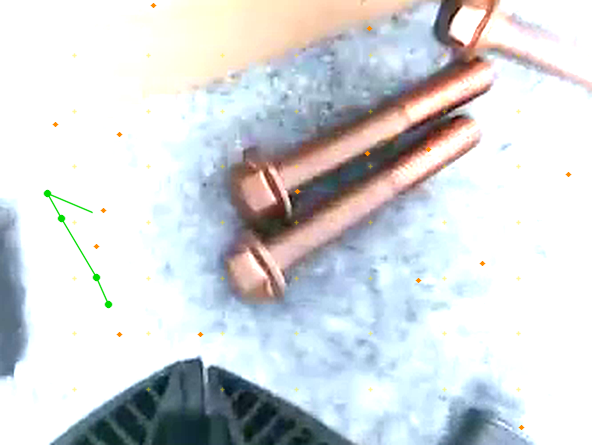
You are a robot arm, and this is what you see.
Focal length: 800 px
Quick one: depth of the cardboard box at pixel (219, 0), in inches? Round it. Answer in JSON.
{"result_in": 6}
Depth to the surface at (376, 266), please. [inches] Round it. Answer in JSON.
{"result_in": 8}
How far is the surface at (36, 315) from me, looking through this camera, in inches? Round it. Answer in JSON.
{"result_in": 8}
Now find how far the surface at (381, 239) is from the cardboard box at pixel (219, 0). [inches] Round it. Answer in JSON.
{"result_in": 3}
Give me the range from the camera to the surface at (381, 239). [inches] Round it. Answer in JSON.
{"result_in": 8}
